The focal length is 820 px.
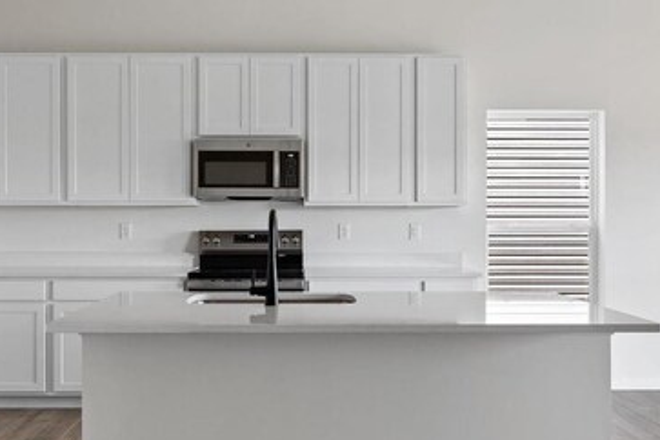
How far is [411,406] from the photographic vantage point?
2890mm

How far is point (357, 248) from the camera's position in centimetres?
550

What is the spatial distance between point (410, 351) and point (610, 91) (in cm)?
339

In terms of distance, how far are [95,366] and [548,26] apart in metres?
4.00

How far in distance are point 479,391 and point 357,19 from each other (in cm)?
329

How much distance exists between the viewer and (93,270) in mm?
4986

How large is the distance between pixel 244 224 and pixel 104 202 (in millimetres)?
929

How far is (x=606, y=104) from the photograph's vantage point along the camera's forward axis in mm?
5563

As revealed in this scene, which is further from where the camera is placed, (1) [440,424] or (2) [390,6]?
(2) [390,6]

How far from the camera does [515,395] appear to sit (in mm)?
2900

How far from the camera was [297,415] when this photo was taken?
9.40ft

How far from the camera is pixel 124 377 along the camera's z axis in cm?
283

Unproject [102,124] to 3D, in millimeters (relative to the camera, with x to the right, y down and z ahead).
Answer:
(-1449, -608, 5146)

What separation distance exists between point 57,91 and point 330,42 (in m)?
1.81

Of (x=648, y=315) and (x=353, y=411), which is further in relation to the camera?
(x=648, y=315)

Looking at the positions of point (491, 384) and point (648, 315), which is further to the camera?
point (648, 315)

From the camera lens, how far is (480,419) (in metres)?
2.89

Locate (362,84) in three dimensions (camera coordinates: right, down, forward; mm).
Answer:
(205, -861, 5197)

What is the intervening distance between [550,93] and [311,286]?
2.08 metres

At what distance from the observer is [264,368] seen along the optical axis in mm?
2865

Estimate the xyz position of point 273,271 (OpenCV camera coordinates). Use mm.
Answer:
(-209, 191, 3009)
